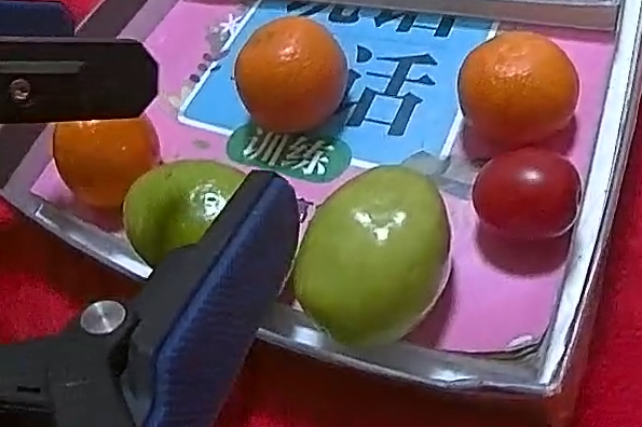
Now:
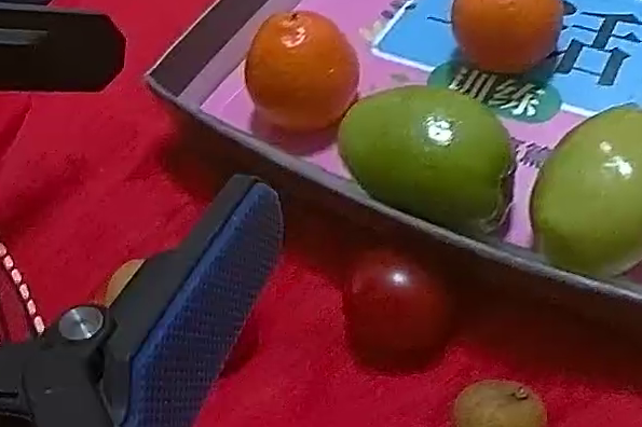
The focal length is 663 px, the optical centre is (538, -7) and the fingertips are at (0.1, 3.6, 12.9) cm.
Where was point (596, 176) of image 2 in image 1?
[350, 243]
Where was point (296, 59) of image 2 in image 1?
[89, 140]
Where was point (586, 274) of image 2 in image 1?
[347, 347]
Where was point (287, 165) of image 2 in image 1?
[86, 245]
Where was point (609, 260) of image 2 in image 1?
[375, 329]
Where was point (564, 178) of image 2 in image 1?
[321, 246]
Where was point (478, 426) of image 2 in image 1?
out of view
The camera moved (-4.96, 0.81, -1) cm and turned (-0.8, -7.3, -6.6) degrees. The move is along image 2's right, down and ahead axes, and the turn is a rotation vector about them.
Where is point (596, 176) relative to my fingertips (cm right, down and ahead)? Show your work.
In image 1: (350, 243)
Lens distortion: too large to triangulate
Estimated depth ≈ 16.9 cm
Right of the camera = (x − centre x) × depth / focal length = (596 − 538) × 16.9 / 663 = 1.5 cm
Down from the camera = (y − centre y) × depth / focal length = (176 − (-7)) × 16.9 / 663 = 4.7 cm
Offset = (right, down, depth) − fingertips = (1.5, 4.7, 16.9) − (0.1, 3.6, 12.9) = (1.4, 1.1, 4.0) cm
Is that point where the fingertips would close? no
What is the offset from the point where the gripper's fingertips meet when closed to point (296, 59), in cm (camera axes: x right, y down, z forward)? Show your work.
In image 1: (89, 140)
Lens distortion: too large to triangulate
Estimated depth ≈ 21.1 cm
Right of the camera ≈ -8.1 cm
Down from the camera ≈ 2.2 cm
Offset = (right, down, depth) − fingertips = (-8.1, 2.2, 21.1) − (0.1, 3.6, 12.9) = (-8.2, -1.4, 8.2) cm
Is that point where the fingertips would close? no
